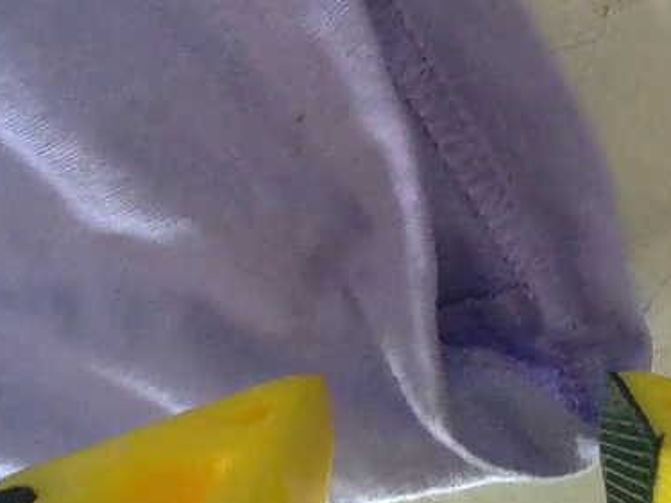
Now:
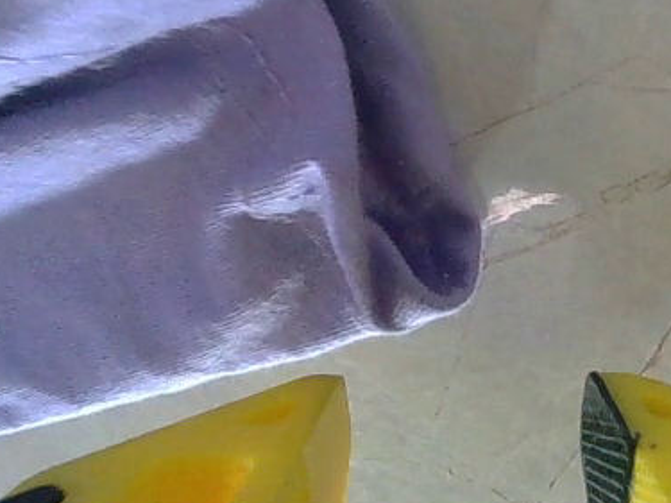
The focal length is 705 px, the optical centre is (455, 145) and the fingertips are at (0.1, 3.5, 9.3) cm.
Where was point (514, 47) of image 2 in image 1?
out of view
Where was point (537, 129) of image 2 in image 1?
out of view
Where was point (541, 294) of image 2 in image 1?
[665, 49]
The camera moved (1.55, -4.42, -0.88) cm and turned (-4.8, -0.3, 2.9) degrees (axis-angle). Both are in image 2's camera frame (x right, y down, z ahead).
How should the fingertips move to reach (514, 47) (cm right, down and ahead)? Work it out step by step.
Match in image 1: out of view, so can't triangulate
Estimated depth ≈ 8.6 cm
Right of the camera = (x - centre x) × depth / focal length = (514 - 455) × 8.6 / 705 = 0.7 cm
Down from the camera = (y - centre y) × depth / focal length = (47 - 145) × 8.6 / 705 = -1.2 cm
Offset = (right, down, depth) - fingertips = (0.7, -1.2, 8.6) - (0.1, 3.5, 9.3) = (0.6, -4.7, -0.7) cm
If I closed now, would that point be between the fingertips? no
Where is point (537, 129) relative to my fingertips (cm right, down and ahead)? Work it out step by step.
Match in image 1: out of view, so can't triangulate
Estimated depth ≈ 9.1 cm
Right of the camera = (x - centre x) × depth / focal length = (537 - 455) × 9.1 / 705 = 1.1 cm
Down from the camera = (y - centre y) × depth / focal length = (129 - 145) × 9.1 / 705 = -0.2 cm
Offset = (right, down, depth) - fingertips = (1.1, -0.2, 9.1) - (0.1, 3.5, 9.3) = (1.0, -3.7, -0.2) cm
If I closed now, would that point be between the fingertips? no
